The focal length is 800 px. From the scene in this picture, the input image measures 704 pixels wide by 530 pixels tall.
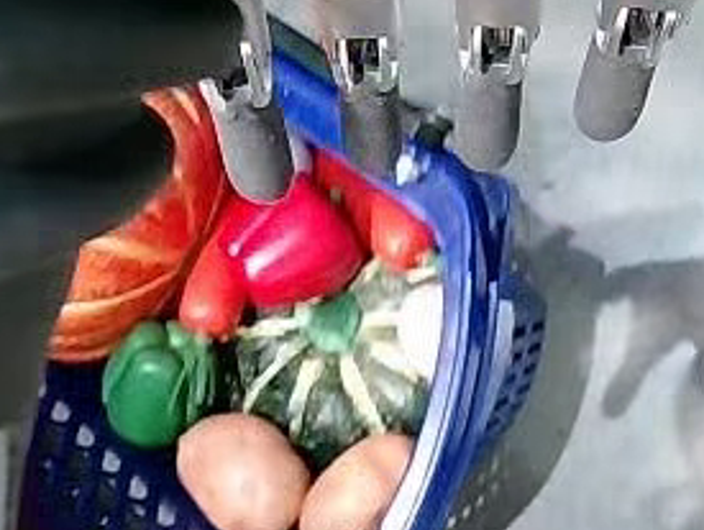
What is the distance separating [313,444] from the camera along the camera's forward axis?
52.5 cm

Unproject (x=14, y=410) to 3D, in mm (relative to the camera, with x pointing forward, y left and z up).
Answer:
(68, 28, -12)

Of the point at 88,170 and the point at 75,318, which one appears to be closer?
the point at 88,170

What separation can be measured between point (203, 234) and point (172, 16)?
506mm

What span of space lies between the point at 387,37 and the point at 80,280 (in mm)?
418

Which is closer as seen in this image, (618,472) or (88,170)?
(88,170)

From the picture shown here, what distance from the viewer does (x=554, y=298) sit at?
654 mm

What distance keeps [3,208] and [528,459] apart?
649mm

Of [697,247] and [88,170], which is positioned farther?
[697,247]

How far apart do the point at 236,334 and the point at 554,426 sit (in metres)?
0.276

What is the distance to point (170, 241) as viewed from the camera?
1.801 feet

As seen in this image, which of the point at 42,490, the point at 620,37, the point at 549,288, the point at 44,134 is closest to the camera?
the point at 44,134

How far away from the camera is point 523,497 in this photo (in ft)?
2.170

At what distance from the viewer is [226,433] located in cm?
50.2

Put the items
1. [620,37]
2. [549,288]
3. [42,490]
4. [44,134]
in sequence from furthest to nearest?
[549,288] > [42,490] > [620,37] > [44,134]

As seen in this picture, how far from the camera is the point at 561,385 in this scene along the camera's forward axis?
64.9cm

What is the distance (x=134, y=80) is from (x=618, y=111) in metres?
0.130

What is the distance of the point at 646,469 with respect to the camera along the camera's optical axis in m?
0.616

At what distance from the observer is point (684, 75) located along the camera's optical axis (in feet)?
2.015

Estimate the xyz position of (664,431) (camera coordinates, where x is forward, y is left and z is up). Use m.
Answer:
(0.611, -0.245, -0.130)

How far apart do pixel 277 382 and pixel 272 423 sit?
0.028 m

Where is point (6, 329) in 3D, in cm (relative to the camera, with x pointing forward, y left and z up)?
(6.3, 2.6, -0.5)

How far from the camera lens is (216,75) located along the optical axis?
73 mm
